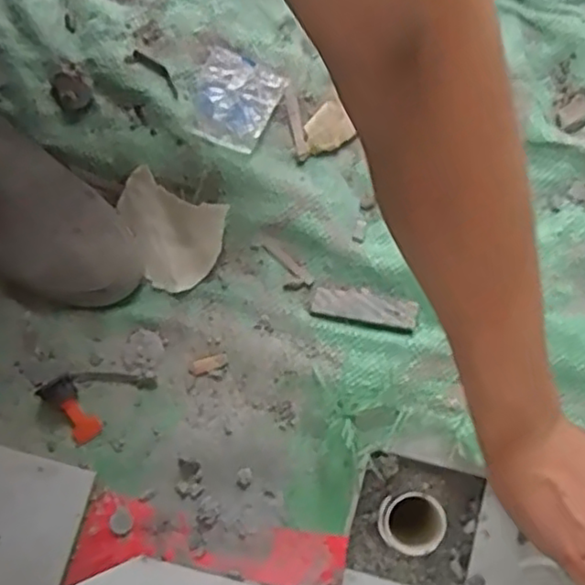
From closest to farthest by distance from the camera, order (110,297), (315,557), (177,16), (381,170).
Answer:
1. (381,170)
2. (315,557)
3. (110,297)
4. (177,16)

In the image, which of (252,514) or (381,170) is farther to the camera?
(252,514)

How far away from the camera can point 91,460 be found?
574 millimetres

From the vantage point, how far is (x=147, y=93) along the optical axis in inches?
25.47

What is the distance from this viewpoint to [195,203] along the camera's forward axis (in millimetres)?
608

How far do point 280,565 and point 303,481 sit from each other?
0.229 feet

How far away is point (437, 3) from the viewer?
0.283 metres

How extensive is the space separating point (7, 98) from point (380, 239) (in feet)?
1.209

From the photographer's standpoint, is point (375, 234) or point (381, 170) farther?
point (375, 234)

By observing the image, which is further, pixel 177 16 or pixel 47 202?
pixel 177 16

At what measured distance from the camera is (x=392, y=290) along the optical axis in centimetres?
58.0

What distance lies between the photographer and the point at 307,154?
62.0 centimetres

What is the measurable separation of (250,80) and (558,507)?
17.81 inches

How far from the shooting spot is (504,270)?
0.361 metres

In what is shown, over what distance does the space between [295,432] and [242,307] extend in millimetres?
118

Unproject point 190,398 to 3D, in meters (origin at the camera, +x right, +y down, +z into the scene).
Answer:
(-0.085, 0.093, 0.580)

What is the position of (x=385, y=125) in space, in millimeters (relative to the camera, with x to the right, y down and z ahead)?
(47, -81, 334)

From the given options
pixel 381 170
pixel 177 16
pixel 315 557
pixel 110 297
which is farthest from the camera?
pixel 177 16

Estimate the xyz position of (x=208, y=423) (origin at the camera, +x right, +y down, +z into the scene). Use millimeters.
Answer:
(-70, 113, 571)

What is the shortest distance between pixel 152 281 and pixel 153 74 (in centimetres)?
19.8

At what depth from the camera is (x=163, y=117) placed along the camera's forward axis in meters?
0.639

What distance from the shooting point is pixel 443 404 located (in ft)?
1.801

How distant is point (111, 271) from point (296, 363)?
174 millimetres
